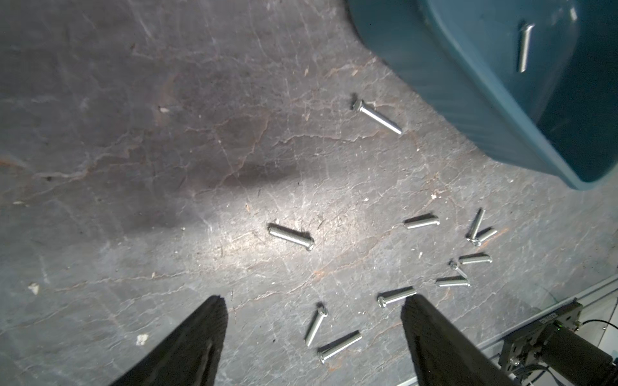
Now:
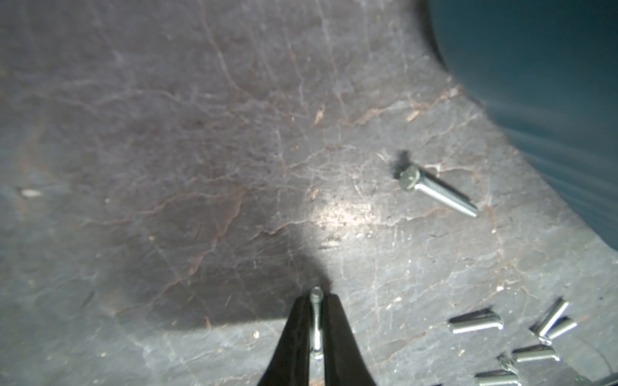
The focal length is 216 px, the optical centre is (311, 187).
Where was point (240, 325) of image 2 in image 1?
[267, 212]
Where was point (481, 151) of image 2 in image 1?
[396, 95]
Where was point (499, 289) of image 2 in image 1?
[433, 197]
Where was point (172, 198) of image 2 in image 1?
[232, 116]
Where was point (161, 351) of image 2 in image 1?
[218, 229]
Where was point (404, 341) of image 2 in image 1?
[376, 238]
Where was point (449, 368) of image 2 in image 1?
[414, 270]
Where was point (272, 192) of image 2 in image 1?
[284, 115]
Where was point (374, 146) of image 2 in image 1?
[336, 89]
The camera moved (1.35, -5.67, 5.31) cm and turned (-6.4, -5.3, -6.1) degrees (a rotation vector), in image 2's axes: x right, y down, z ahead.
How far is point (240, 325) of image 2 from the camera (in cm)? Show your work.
Match in image 1: (267, 212)
Lens distortion: small, but non-square pixels can throw off triangulation
Estimated depth ≈ 8.9 cm
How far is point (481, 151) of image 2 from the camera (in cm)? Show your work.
Match in image 1: (396, 95)
Lens distortion: small
Corrected for the turn = (396, 95) rotated by (6.4, 5.3, 6.1) degrees = (437, 72)
Parallax in y = 72 - 151 = -79 px
Pixels from centre = 72 - 187 = -115 px
Depth = (focal length × move down - pixels from centre × move ahead) / parallax = (216 × (-5.67) - (-115) × 5.31) / (-79) = (-1224.72 - (-610.65)) / (-79) = -614.07 / (-79) = 7.8 cm
